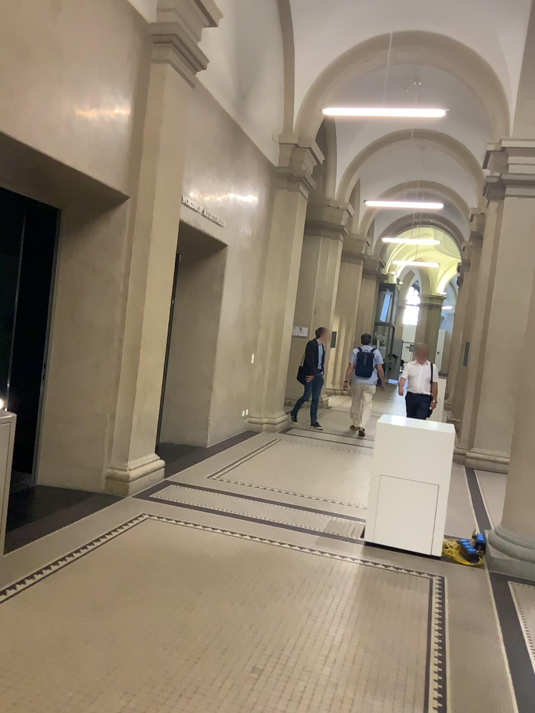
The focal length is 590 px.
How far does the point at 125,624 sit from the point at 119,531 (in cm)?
132

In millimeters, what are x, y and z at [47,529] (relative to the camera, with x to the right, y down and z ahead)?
(-1562, 1287, 4223)

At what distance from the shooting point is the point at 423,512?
184 inches

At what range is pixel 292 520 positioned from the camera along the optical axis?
4.95m

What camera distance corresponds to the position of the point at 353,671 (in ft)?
9.45

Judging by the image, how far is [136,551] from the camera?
403 centimetres

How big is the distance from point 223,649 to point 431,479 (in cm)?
231

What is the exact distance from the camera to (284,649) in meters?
3.01

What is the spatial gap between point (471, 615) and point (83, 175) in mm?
4150

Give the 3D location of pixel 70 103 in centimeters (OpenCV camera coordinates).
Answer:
(-146, -182, 439)

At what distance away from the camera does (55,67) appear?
13.7 feet

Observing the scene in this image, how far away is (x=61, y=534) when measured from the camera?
4141mm

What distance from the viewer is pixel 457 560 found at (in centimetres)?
454

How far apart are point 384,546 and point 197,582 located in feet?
5.45

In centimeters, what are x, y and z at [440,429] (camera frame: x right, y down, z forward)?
(137, 63, 468)

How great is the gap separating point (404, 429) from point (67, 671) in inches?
118

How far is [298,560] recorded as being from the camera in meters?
4.24
